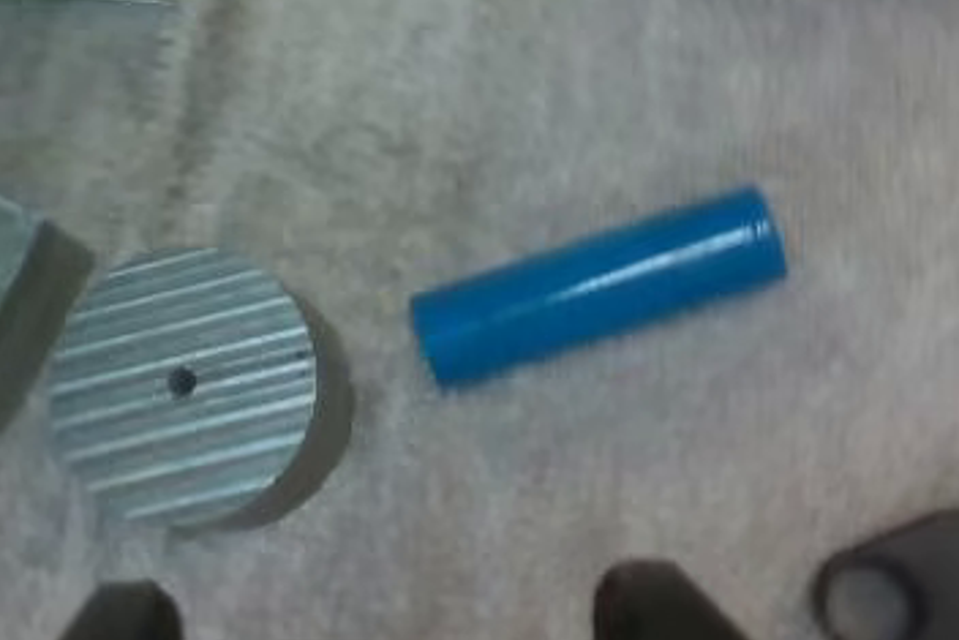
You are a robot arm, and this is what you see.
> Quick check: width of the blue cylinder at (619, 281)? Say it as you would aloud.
Seventeen millimetres
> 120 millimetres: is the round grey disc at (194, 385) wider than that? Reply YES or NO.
NO
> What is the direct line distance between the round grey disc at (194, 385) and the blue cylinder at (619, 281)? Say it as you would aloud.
Seventy-three millimetres
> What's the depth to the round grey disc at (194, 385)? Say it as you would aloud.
Two hundred seventy-four millimetres
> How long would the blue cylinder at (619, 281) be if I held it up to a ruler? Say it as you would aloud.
Sixty-one millimetres
